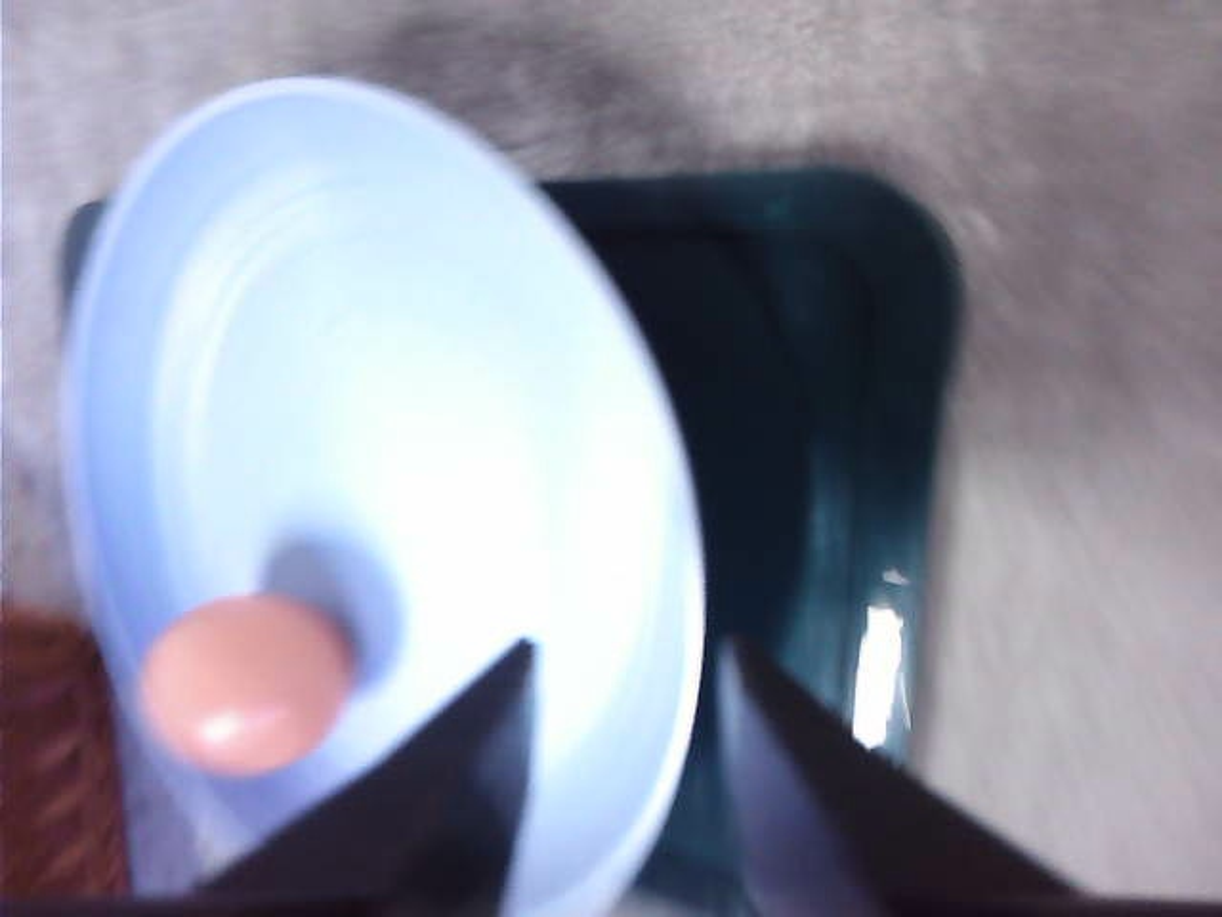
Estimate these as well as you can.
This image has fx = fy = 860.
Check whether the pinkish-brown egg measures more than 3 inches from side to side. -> no
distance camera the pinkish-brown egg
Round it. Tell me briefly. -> Around 8 inches.
